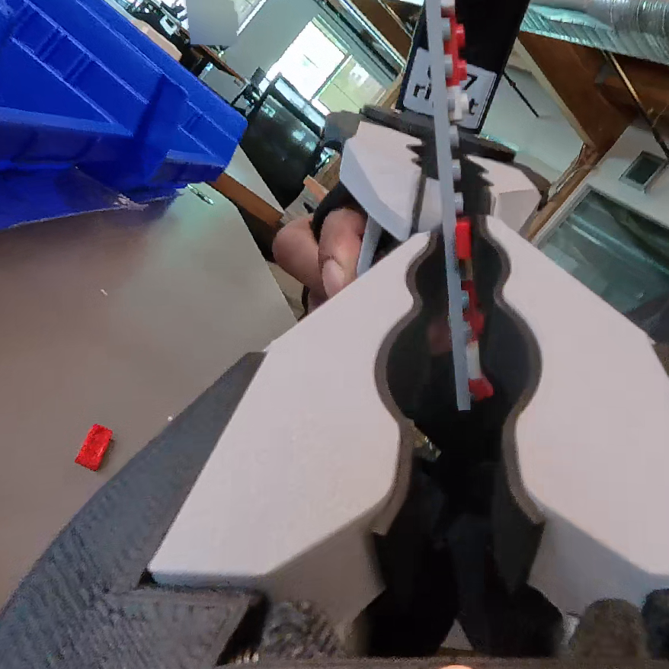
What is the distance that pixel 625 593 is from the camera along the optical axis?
6.0cm

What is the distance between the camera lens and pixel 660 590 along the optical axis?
0.059m

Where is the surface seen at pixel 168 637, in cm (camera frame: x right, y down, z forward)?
(-1.4, 2.9, 6.6)

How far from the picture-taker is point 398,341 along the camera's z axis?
9.9 centimetres

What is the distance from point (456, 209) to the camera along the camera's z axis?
132 mm

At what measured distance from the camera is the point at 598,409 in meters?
0.079

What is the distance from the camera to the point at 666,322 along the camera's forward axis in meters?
0.401

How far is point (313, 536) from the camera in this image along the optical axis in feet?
0.233

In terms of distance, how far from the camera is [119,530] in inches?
3.01

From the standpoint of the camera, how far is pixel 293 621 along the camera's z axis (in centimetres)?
6.3
